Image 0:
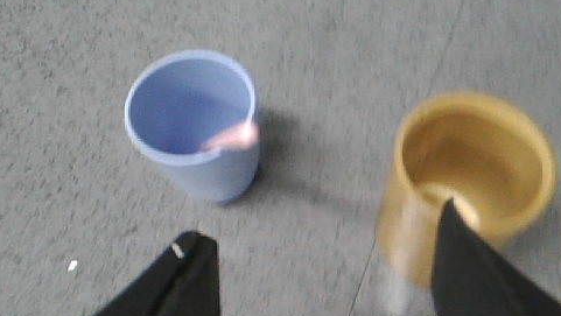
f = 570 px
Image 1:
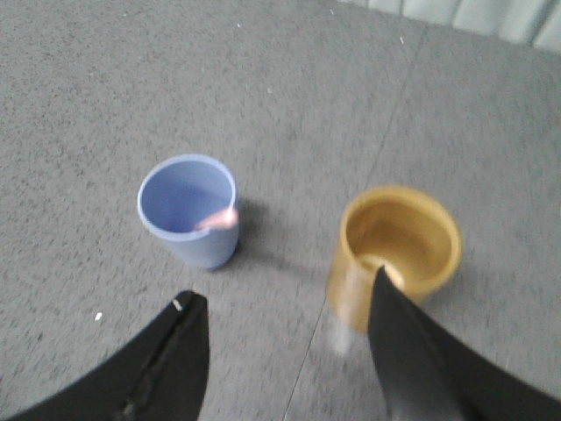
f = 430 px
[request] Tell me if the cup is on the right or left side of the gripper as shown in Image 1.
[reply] right
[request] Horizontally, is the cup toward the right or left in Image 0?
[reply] right
